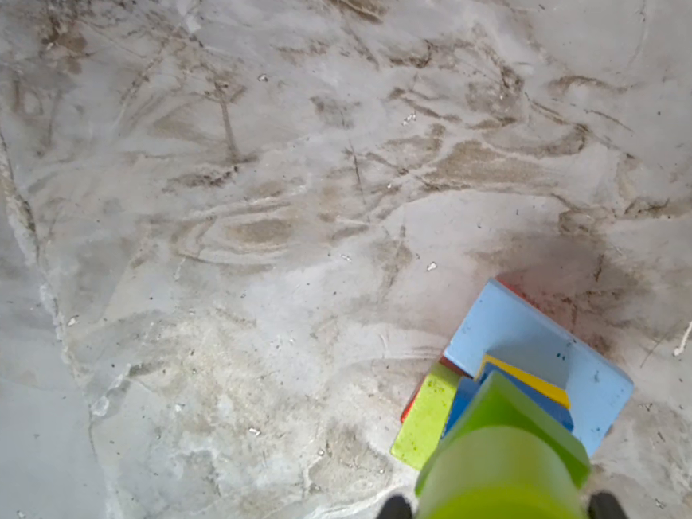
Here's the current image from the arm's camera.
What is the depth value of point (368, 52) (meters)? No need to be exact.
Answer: ~0.23 m.
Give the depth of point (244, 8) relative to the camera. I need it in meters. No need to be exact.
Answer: ~0.24 m.
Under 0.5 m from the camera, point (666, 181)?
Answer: Yes.
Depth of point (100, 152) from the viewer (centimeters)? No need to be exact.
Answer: ~26 cm.
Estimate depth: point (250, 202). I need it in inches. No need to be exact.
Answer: ~10 in.
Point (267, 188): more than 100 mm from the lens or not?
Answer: Yes.
